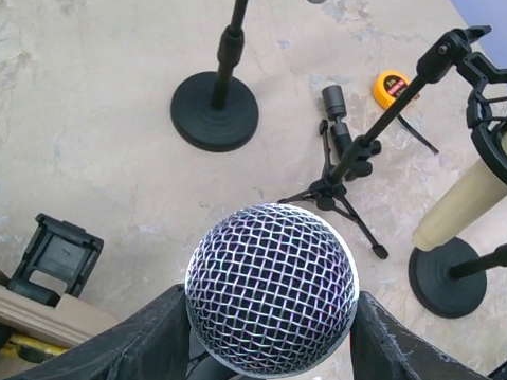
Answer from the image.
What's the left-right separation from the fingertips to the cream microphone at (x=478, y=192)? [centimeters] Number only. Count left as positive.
-14.0

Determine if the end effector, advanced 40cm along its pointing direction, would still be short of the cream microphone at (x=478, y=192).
No.

